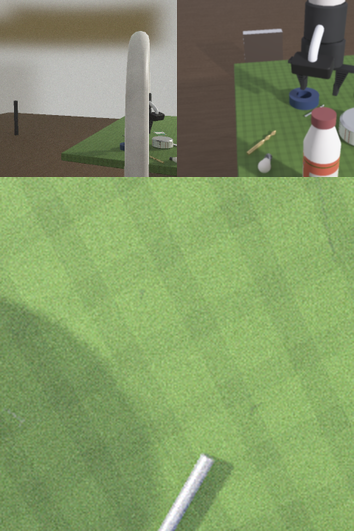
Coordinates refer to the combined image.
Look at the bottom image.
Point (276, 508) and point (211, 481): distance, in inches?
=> Close to 0.7 in.
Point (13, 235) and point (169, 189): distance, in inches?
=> Close to 1.4 in.
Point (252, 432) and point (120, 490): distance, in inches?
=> Close to 1.4 in.
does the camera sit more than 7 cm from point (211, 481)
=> Yes
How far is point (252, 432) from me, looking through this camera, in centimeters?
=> Roughly 13.7 cm from the viewpoint.
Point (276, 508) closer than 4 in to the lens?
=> No
